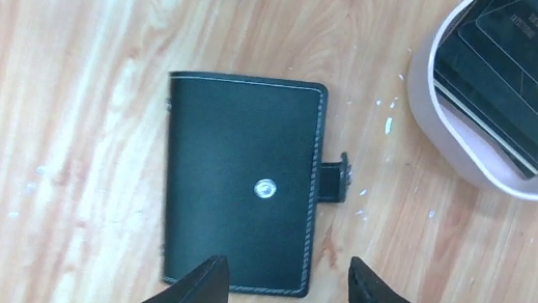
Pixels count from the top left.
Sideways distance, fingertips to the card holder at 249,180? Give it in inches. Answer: 0.8 in left
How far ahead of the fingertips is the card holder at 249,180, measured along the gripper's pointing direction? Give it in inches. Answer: ~2.7 in
